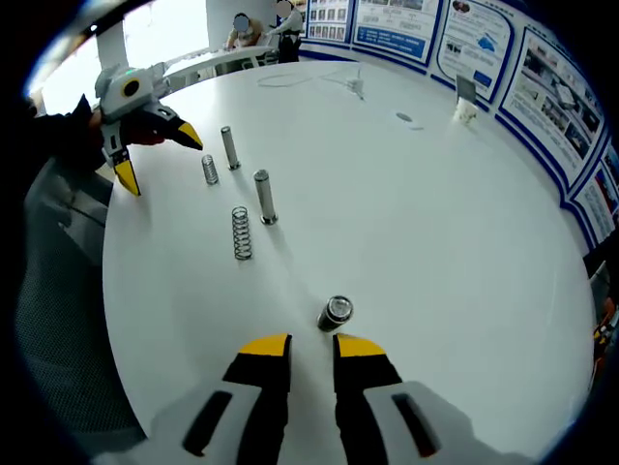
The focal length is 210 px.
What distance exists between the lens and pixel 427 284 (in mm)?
169

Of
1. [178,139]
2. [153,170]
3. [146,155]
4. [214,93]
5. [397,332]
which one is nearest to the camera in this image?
[397,332]

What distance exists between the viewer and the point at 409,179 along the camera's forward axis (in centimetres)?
24.5

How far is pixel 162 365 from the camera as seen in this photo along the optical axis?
11.4 centimetres

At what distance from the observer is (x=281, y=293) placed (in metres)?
0.160

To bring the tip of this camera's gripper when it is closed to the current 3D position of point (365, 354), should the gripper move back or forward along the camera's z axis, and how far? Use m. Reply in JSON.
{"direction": "back", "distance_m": 0.044}

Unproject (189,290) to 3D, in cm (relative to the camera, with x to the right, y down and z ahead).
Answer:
(-11.1, 4.6, 15.4)

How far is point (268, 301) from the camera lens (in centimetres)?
15.6

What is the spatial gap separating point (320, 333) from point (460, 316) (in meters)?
0.140

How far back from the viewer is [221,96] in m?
0.404

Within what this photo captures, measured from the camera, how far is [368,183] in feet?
0.766

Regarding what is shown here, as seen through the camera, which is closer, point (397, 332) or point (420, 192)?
point (397, 332)

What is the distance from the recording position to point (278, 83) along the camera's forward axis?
0.450m

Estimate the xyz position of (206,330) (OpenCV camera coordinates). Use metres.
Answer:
(-0.087, 0.075, 0.138)

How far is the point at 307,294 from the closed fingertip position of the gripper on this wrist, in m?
0.041

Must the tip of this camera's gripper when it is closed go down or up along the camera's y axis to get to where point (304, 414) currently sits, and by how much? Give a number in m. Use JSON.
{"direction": "down", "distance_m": 0.068}

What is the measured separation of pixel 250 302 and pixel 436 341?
0.166m

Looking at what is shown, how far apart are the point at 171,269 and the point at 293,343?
13.4 centimetres

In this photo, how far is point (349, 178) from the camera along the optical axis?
235 millimetres

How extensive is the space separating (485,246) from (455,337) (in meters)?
0.136

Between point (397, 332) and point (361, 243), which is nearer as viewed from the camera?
point (397, 332)

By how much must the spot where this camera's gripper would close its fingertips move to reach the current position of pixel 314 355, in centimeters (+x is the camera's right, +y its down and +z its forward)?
(-0.3, 2.5, 1.0)

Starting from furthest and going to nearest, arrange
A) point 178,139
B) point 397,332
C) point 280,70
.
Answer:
point 280,70 → point 178,139 → point 397,332

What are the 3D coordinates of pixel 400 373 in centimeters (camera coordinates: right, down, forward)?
(7.1, 10.8, 12.7)

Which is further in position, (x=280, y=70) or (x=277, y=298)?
(x=280, y=70)

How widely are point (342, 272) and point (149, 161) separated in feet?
1.205

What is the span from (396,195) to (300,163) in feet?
0.410
